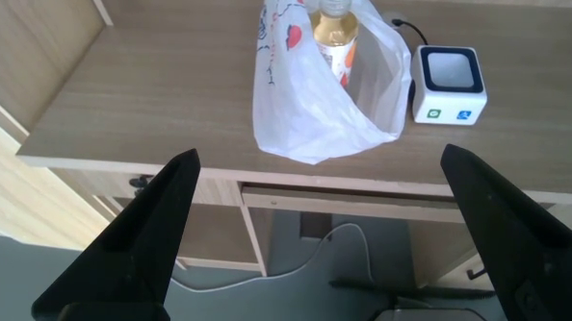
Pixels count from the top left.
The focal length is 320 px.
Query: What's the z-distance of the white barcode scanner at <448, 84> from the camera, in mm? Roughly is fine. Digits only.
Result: 458
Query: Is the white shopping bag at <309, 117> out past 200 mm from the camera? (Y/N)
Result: Y
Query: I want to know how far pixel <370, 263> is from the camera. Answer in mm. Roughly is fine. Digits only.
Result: 1032
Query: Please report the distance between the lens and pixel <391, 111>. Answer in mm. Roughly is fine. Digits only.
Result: 395
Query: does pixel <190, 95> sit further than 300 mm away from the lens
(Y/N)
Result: Y
